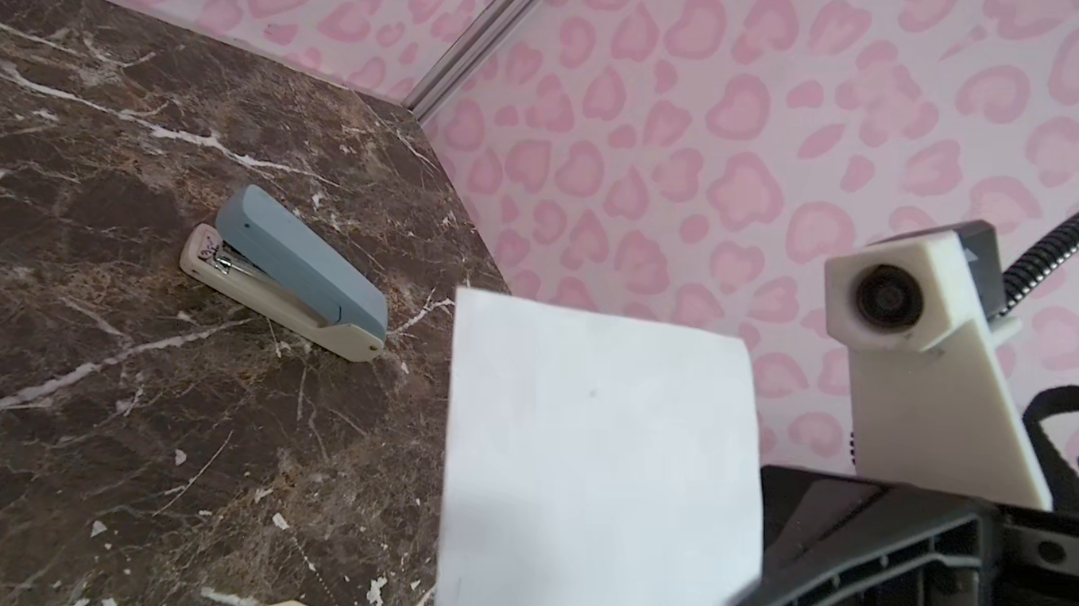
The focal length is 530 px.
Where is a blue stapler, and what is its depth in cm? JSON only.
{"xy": [257, 258], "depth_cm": 35.8}
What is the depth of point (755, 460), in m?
0.142
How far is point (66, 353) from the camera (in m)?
0.282
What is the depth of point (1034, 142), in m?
0.546
